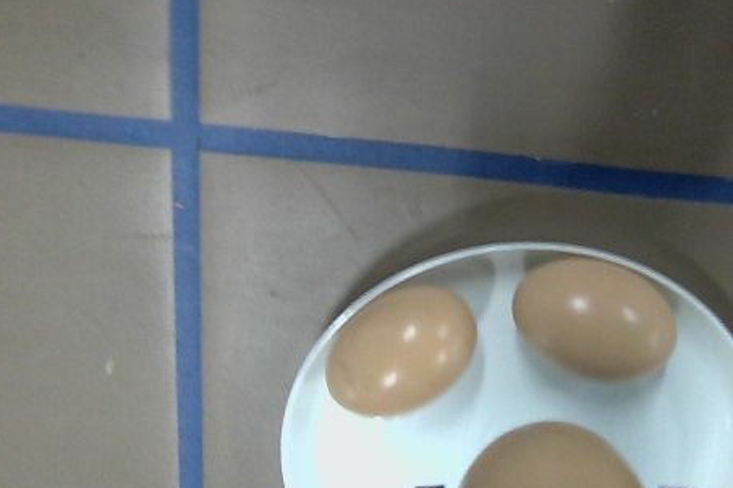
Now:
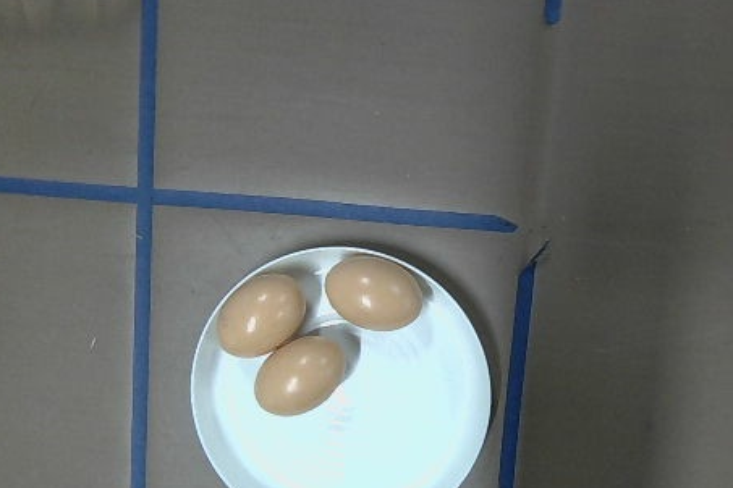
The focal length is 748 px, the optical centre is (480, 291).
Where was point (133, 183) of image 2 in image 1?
[164, 114]
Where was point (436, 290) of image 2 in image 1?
[686, 307]
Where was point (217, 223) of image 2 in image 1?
[313, 186]
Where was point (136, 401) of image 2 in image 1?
[188, 452]
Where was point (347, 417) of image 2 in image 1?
hidden
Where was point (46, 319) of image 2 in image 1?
[32, 331]
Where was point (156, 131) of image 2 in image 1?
[200, 19]
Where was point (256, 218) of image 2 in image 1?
[380, 180]
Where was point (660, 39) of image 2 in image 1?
out of view
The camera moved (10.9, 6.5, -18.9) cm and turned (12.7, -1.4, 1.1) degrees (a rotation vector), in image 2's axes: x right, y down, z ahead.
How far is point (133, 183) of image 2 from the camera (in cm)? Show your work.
Same point in image 1: (164, 114)
Lens distortion: small
Corrected for the turn = (164, 114) rotated by (-12.7, 1.4, -1.1) degrees = (192, 290)
Shift in y = 290 - 183 = 107 px
Pixels from centre = 290 - 291 = -1 px
Depth = (focal length * move down - pixels from centre * move ahead) / shift = (748 * 6.5 - (-1) * (-18.9)) / 107 = (4862 - 18.9) / 107 = 4843.1 / 107 = 45.3 cm
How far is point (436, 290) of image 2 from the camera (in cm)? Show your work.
Same point in image 1: (686, 307)
Lens distortion: small
Corrected for the turn = (686, 307) rotated by (-12.7, 1.4, -1.1) degrees = (714, 473)
Shift in x = 714 - 436 = 278 px
Pixels from centre = 714 - 480 = 234 px
Depth = (focal length * move right - pixels from centre * move ahead) / shift = (748 * 10.9 - 234 * (-18.9)) / 278 = (8153.2 - (-4422.6)) / 278 = 12575.8 / 278 = 45.2 cm
